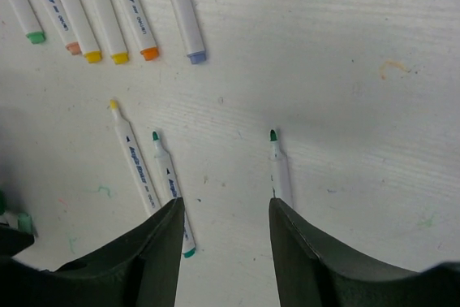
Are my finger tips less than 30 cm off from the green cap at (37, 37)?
yep
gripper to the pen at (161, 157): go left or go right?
Left, judging by the image.
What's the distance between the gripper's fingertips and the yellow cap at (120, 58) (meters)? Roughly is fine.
Something like 0.15 m.
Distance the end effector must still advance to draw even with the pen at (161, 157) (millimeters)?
It's 75 mm.
